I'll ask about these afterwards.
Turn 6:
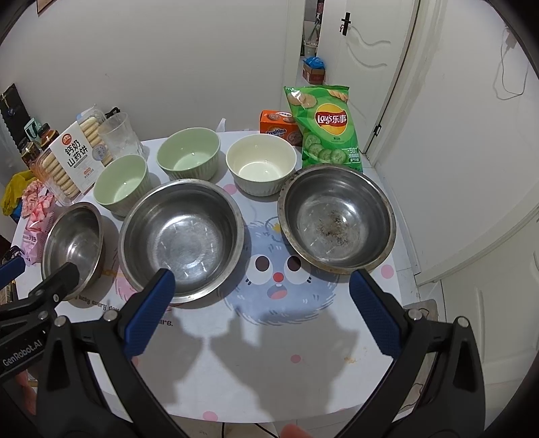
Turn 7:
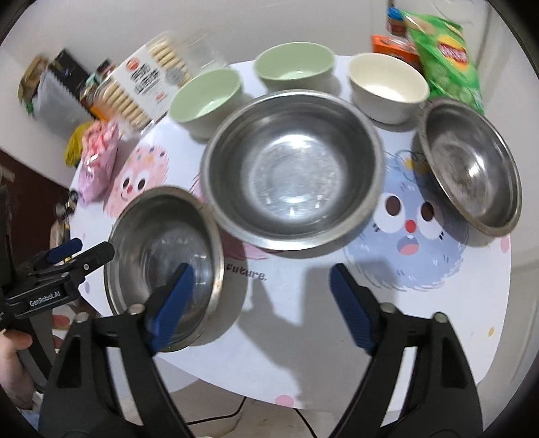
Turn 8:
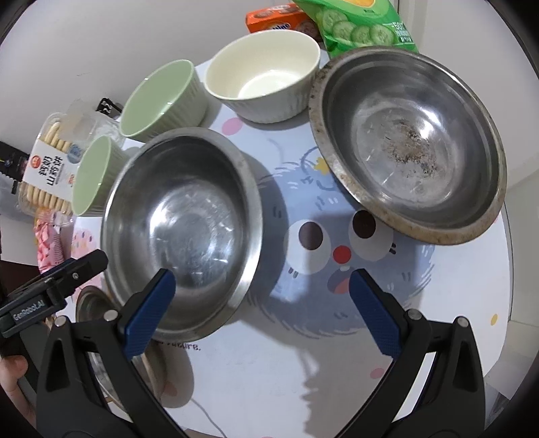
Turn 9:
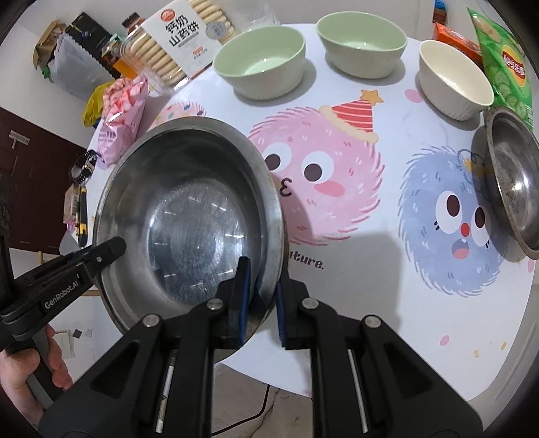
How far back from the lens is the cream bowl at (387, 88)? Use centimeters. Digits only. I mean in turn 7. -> 23.3
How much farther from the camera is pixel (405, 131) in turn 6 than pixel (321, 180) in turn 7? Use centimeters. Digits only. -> 75.4
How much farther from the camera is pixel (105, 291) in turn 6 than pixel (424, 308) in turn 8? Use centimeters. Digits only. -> 12.8
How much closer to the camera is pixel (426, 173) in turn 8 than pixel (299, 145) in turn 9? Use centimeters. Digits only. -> 7.2
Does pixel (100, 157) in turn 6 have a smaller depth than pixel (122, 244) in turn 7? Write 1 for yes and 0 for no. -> 0
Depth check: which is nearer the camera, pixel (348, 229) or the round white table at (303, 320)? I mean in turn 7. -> pixel (348, 229)
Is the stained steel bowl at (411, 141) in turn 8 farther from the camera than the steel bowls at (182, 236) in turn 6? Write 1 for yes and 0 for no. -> 0
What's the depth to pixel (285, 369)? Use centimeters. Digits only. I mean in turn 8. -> 14.5
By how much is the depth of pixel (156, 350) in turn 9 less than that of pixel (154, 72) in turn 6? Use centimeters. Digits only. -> 66.6
